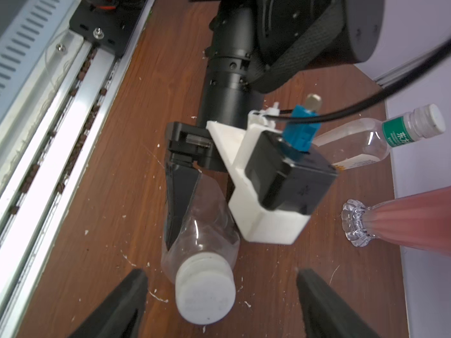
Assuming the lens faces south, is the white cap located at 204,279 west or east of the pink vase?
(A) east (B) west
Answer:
A
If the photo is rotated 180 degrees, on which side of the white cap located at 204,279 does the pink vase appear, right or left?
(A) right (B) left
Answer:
B
